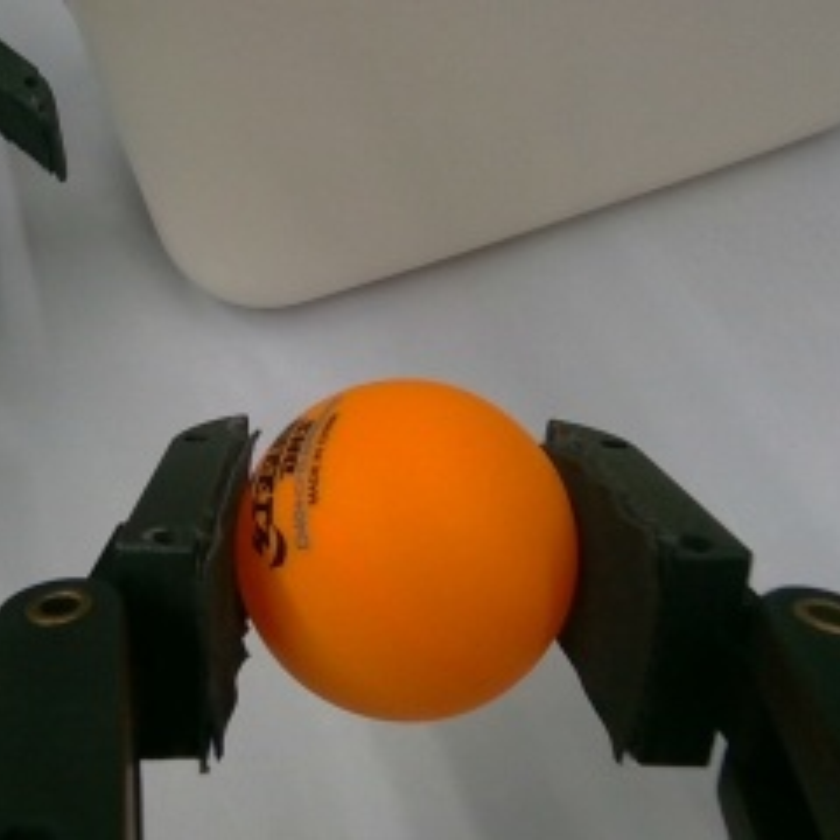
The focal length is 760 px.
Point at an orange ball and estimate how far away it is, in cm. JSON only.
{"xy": [407, 551], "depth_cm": 6.6}
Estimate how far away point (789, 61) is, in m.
0.21
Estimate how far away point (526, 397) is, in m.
0.21
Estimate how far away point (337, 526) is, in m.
0.07
